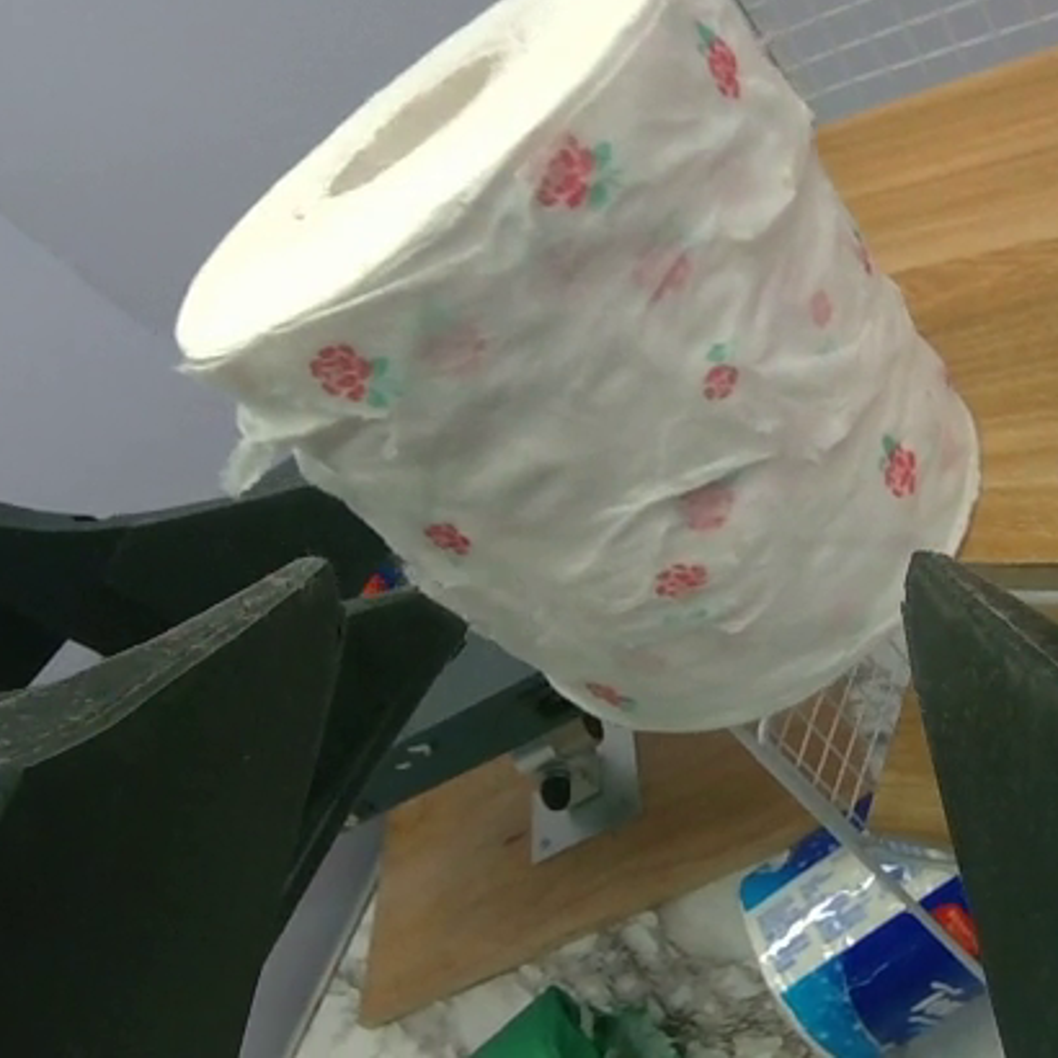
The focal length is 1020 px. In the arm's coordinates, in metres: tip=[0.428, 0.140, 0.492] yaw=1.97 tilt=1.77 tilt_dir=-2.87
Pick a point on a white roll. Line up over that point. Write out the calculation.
White roll: at (563, 316)
Where the gripper would land: (805, 776)
Error right in the picture ≈ 0.014 m (measured in the arm's xy plane; from this camera angle, the point appears left of the landing spot)
Error up in the picture ≈ 0.015 m
Picture right, in the arm's axes = (cos(yaw), sin(yaw)) = (cos(1.97), sin(1.97)) = (-0.389, 0.921)
Picture up, in the arm's axes = (-sin(yaw), cos(yaw)) = (-0.921, -0.389)
Move = error right × picture right + error up × picture up = 0.014 × (-0.389, 0.921) + 0.015 × (-0.921, -0.389) = (-0.019, 0.007) m
Goal = tip + move = (0.428, 0.140) + (-0.019, 0.007) = (0.409, 0.147) m
Length of the move = √((-0.019)² + 0.007²) = 0.02025 m
Already lined up (within 0.02 m)? 0.02025 ≥ 0.02, so no
